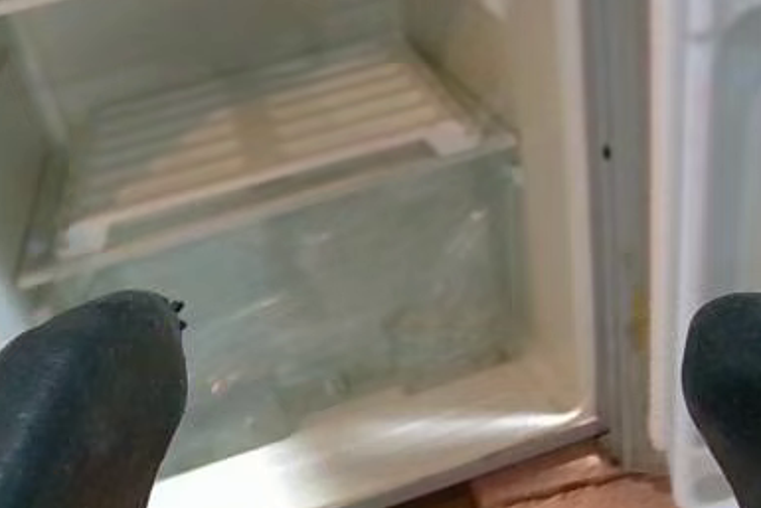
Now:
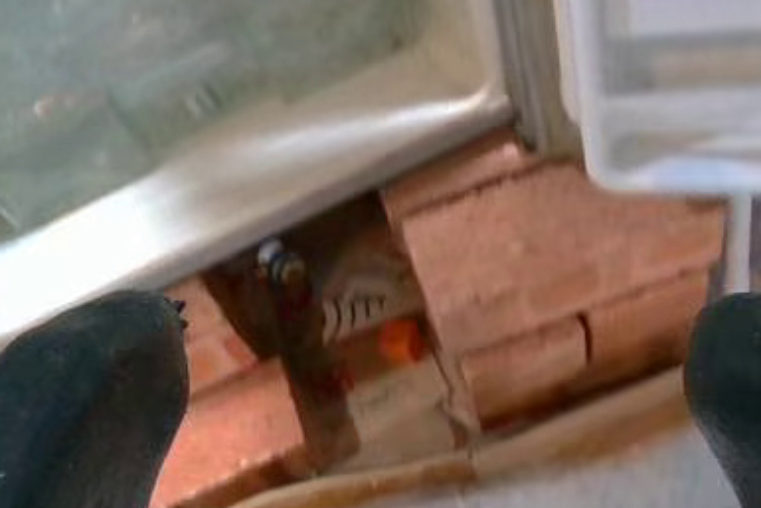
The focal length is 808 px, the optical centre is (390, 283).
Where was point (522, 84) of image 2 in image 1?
[615, 411]
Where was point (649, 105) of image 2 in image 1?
hidden
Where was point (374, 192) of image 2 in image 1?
[470, 481]
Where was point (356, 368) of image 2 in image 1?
out of view
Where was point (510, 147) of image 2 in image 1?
[594, 458]
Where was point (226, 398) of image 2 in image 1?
out of view
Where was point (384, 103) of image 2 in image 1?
[490, 407]
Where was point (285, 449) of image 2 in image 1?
out of view
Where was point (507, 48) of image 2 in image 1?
[605, 383]
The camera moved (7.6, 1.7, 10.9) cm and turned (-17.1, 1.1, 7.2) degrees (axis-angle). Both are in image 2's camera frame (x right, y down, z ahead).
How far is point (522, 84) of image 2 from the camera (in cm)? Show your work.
Same point in image 1: (615, 411)
Lens distortion: small
Corrected for the turn = (615, 411) rotated by (17.1, -1.1, -7.2) degrees = (598, 140)
Shift in x = 598 - 522 = 76 px
Pixels from centre = 598 - 390 = 208 px
Depth = (focal length * move right - pixels from centre * move ahead) / shift = (808 * 7.6 - 208 * 10.9) / 76 = (6140.8 - 2267.2) / 76 = 3873.6 / 76 = 51.0 cm
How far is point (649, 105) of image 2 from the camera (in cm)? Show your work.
Same point in image 1: hidden, so can't triangulate
Depth ~ 39.3 cm
